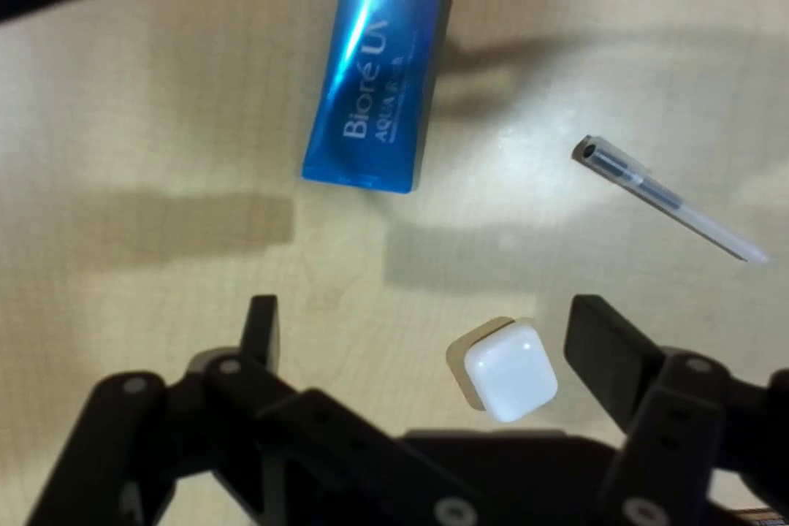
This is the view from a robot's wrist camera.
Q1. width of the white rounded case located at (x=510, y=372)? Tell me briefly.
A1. Approximately 1.7 inches.

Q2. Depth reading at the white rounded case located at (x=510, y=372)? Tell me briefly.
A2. About 11.6 inches.

